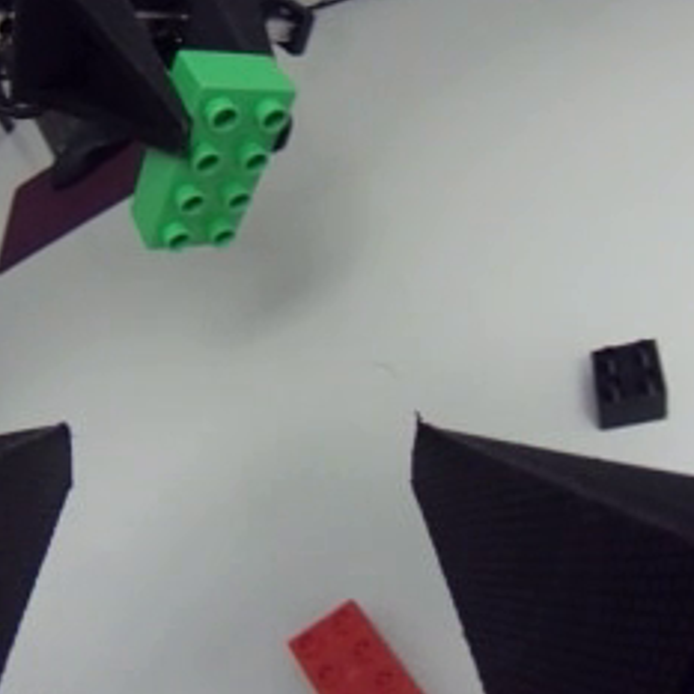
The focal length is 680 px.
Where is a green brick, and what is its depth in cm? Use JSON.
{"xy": [212, 153], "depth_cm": 19.0}
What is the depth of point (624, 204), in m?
0.35
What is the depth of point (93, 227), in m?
0.68
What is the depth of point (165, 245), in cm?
21.8
